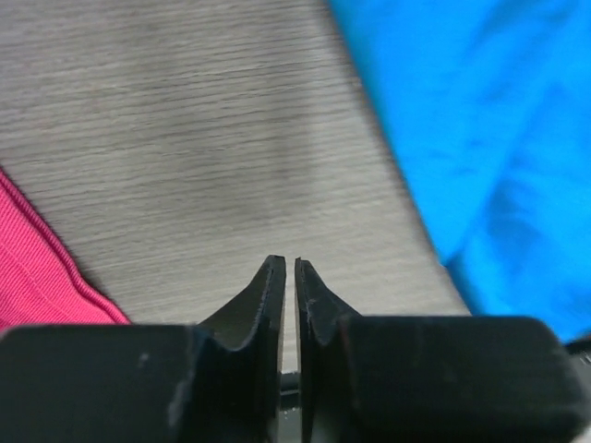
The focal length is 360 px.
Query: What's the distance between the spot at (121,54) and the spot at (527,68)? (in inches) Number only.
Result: 5.6
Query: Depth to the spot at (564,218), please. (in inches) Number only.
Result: 6.6
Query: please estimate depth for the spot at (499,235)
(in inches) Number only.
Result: 6.7
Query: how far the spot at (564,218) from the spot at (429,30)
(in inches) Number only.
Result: 4.4
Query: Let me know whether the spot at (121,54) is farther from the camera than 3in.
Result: Yes.
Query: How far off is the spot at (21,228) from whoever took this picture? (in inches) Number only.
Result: 5.8
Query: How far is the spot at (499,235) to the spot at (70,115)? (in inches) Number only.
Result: 7.4
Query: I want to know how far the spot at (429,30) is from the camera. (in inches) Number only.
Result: 4.7
